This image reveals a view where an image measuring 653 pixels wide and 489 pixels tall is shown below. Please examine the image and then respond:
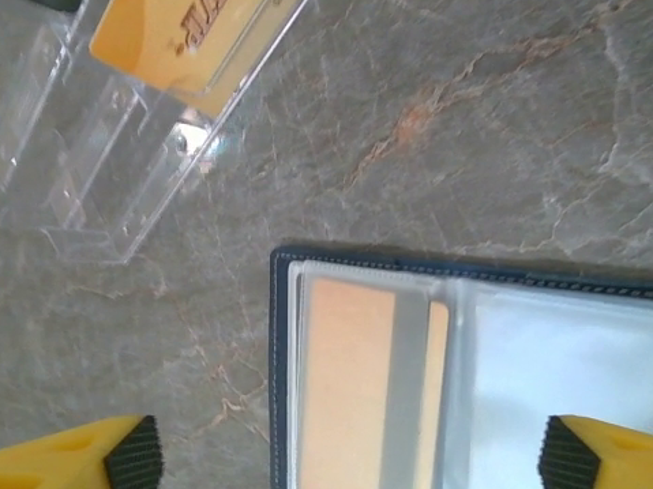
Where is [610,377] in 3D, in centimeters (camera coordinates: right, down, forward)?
(7.4, 3.5, 13.6)

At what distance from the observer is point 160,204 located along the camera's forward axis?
10.42 inches

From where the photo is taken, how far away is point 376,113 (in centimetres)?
18.4

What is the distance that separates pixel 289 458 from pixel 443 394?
0.077 meters

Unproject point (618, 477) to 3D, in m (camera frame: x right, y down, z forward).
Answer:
(0.038, 0.030, 0.067)

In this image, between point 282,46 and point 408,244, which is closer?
point 408,244

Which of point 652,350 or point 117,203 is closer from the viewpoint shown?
point 652,350

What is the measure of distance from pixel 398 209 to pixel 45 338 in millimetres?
276

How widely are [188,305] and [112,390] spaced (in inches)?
3.55

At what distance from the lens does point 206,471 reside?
0.257 metres

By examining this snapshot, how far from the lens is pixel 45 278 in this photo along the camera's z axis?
345 millimetres

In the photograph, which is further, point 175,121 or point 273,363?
point 175,121

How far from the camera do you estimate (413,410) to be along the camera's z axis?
173mm

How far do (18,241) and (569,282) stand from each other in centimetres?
35.2

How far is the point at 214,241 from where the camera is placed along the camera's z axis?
241 millimetres

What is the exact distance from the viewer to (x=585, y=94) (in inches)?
5.62

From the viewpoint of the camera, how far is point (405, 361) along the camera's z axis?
173 millimetres
